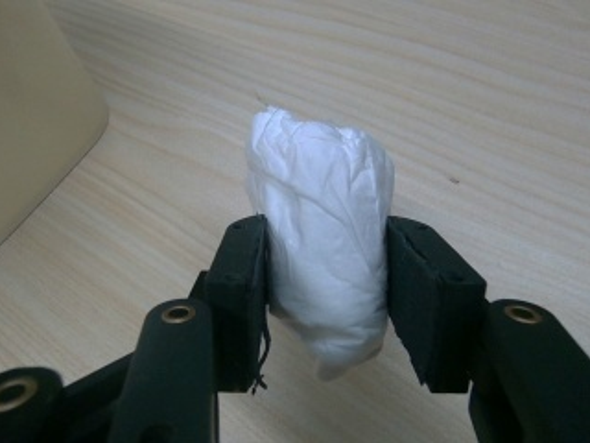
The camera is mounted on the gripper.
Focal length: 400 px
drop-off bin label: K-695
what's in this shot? A black two-jaw gripper is holding a crumpled white wad over a light wood-grain surface, with part of a cream object at the left edge.
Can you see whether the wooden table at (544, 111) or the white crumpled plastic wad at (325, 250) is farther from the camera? The wooden table
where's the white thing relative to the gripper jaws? between the two jaws
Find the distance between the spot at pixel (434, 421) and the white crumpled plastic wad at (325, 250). About 7.3 centimeters
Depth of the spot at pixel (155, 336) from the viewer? About 6.3 centimeters
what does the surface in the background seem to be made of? It looks like light wood or a wood-grain laminate.
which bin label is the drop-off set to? K-695
